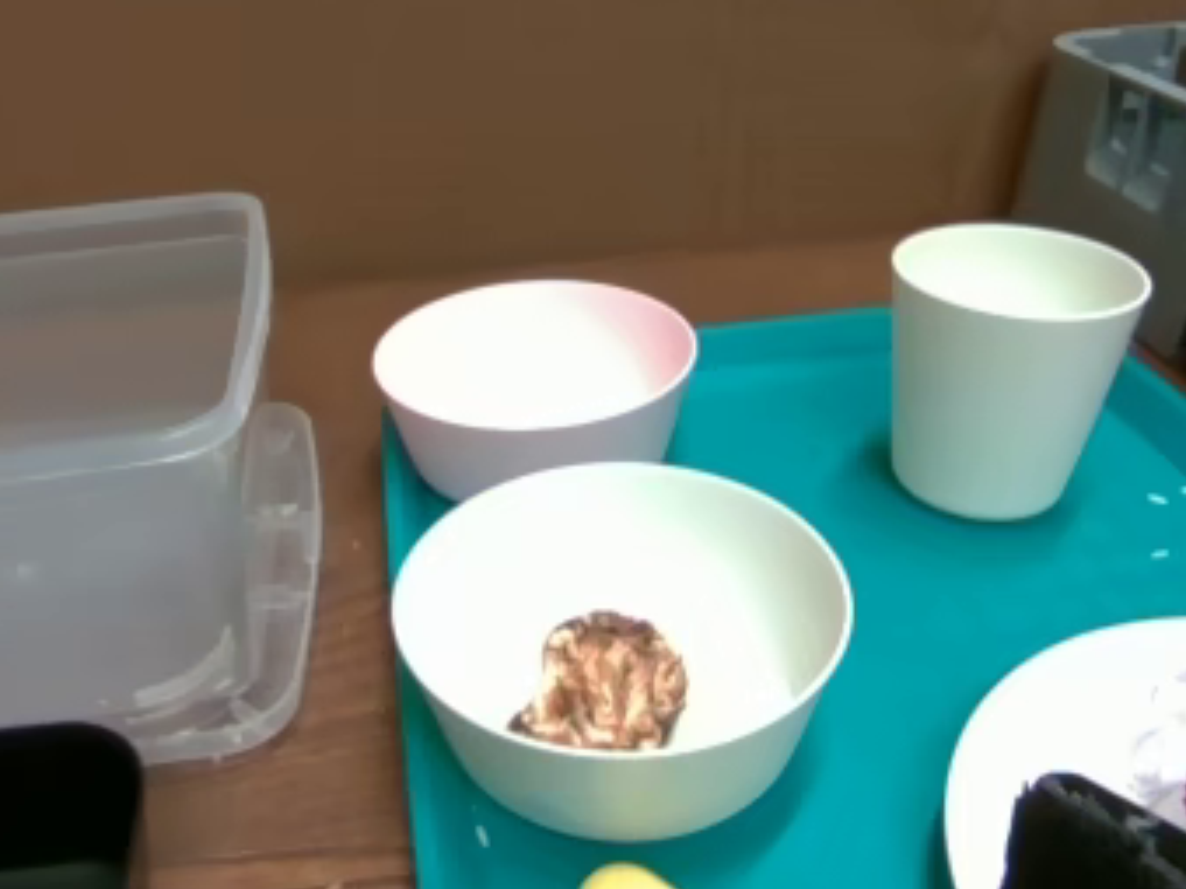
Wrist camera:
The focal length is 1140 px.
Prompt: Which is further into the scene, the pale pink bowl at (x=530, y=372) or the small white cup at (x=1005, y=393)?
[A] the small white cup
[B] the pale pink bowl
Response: B

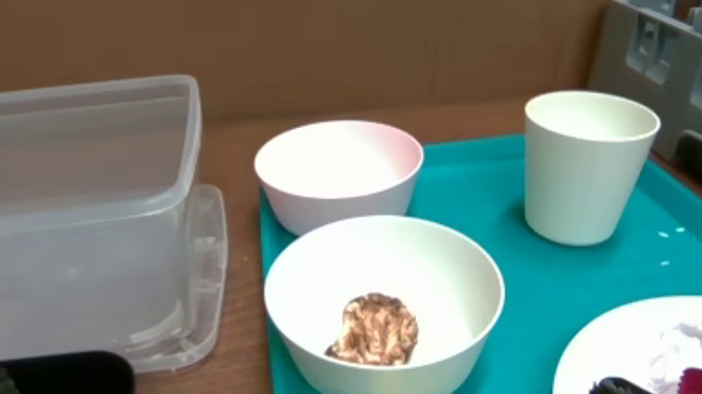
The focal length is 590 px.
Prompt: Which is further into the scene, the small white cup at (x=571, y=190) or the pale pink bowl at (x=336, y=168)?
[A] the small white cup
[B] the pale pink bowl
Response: B

